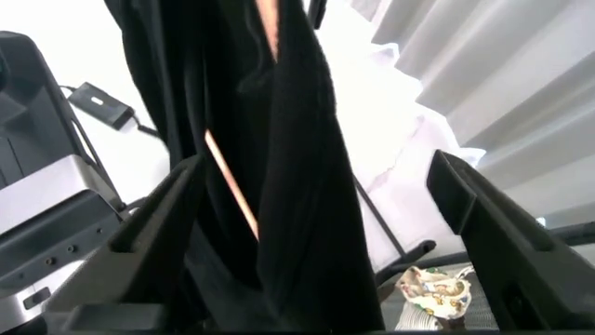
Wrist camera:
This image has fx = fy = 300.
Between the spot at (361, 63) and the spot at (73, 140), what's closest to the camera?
the spot at (73, 140)
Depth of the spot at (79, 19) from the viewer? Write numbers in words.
one hundred eighteen centimetres
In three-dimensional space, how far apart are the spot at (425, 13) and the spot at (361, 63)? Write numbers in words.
thirty-one centimetres
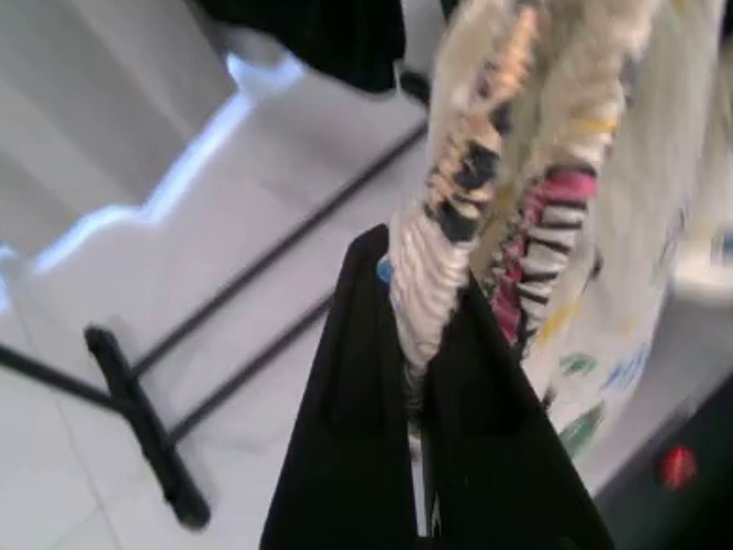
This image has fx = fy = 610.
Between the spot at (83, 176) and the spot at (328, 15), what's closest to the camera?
the spot at (328, 15)
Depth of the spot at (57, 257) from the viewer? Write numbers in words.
one hundred ten centimetres
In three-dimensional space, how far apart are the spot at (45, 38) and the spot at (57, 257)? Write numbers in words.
thirty-nine centimetres
